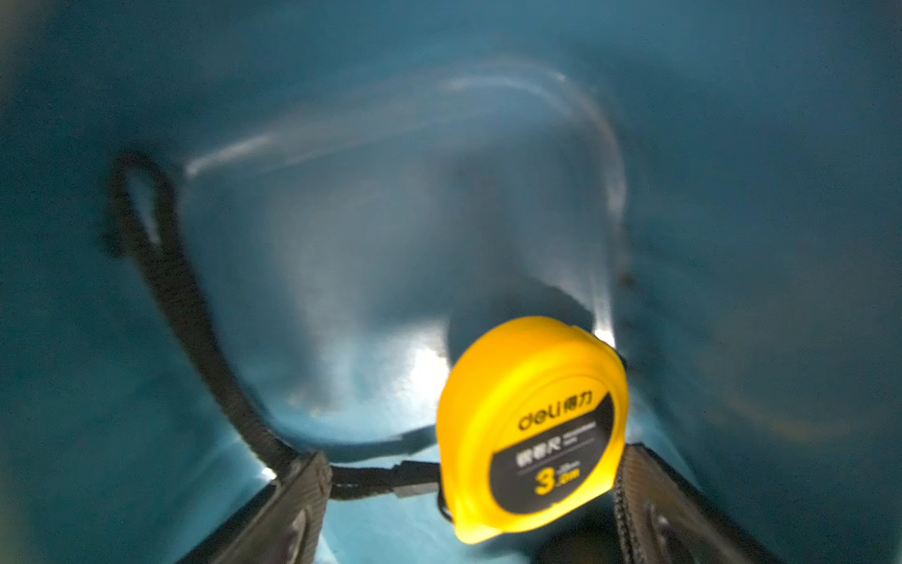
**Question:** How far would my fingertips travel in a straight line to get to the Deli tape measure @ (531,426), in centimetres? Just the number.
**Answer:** 2.7

